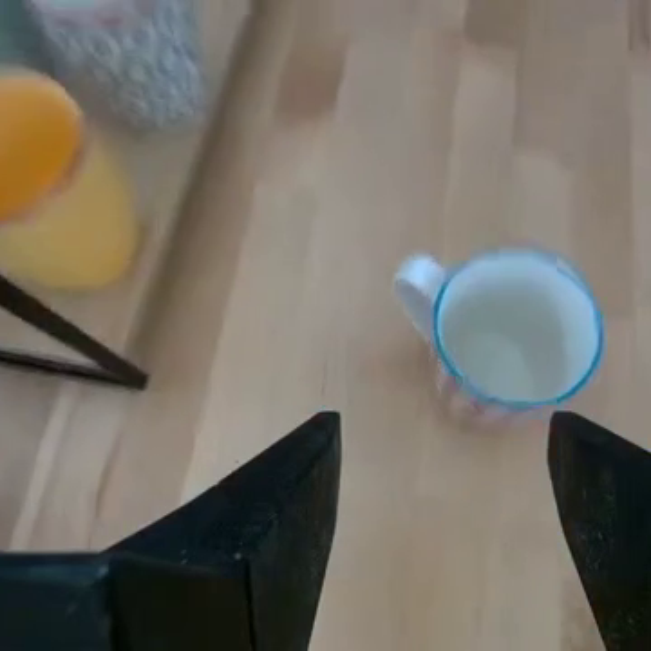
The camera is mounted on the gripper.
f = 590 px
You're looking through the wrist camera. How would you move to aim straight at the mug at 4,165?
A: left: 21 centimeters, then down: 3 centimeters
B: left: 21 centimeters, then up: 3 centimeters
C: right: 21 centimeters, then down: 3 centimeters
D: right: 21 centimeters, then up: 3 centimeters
B
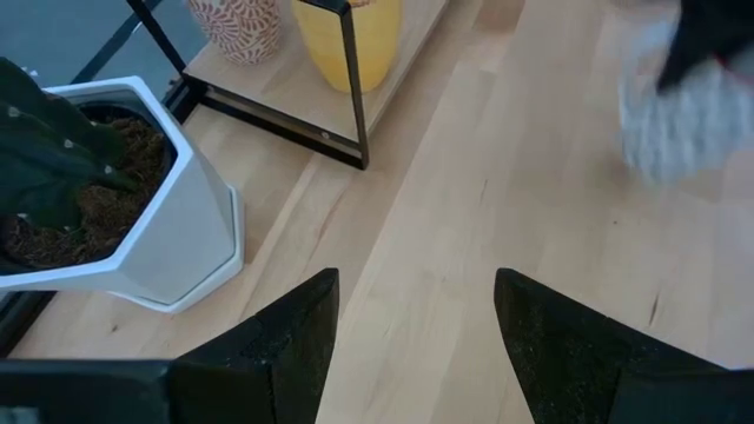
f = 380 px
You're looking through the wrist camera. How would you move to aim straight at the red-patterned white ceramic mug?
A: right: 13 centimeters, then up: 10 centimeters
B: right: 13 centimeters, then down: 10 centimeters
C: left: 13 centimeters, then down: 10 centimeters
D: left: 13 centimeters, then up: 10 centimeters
D
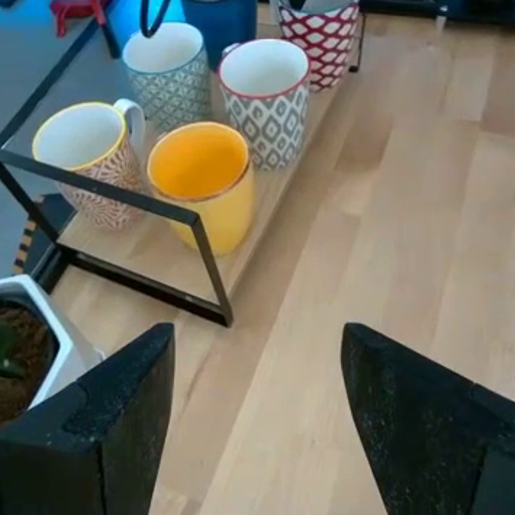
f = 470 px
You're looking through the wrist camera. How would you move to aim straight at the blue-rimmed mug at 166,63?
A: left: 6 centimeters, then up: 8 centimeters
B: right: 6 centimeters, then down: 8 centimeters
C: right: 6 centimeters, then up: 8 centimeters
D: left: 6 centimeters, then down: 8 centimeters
A
